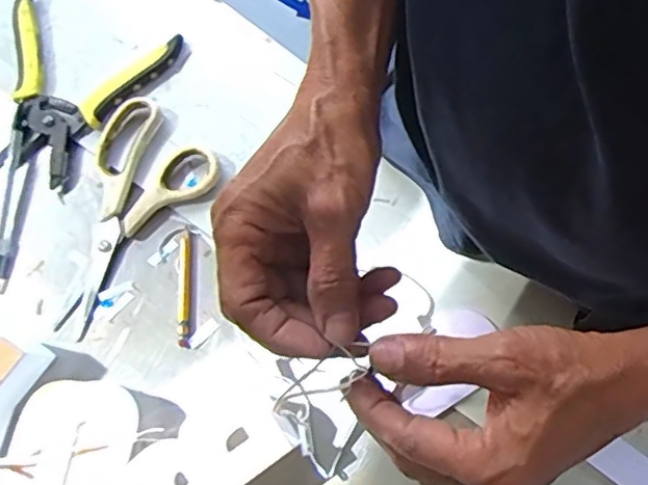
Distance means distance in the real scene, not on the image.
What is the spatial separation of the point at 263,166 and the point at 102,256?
0.266 metres

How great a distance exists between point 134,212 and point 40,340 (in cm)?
11.8

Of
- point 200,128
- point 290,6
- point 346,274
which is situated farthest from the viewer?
point 290,6

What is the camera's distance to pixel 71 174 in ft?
1.792

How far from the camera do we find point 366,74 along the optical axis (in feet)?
1.052

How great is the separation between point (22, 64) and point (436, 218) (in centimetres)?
36.2

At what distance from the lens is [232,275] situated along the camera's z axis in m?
0.297

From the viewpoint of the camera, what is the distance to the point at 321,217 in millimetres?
296

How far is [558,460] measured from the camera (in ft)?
0.892

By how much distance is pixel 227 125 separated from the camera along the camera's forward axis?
542mm

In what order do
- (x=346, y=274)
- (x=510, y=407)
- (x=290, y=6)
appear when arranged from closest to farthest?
(x=510, y=407) → (x=346, y=274) → (x=290, y=6)

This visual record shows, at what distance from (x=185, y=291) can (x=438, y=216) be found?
0.202 meters

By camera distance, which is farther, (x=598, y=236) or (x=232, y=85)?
(x=232, y=85)

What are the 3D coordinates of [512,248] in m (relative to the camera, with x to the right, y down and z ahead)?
(0.111, 0.004, 0.363)

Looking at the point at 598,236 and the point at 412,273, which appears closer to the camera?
the point at 598,236

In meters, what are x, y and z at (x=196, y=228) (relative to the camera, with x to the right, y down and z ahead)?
(-0.098, -0.011, 0.522)

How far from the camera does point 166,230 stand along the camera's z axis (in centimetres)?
52.5

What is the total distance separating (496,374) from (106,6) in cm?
48.1

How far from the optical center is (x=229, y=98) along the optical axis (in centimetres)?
54.9

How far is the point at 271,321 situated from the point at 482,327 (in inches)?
8.75

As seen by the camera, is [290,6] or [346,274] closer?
[346,274]

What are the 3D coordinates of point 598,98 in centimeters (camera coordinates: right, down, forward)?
(10.9, -5.8, 24.1)

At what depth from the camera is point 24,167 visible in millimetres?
550
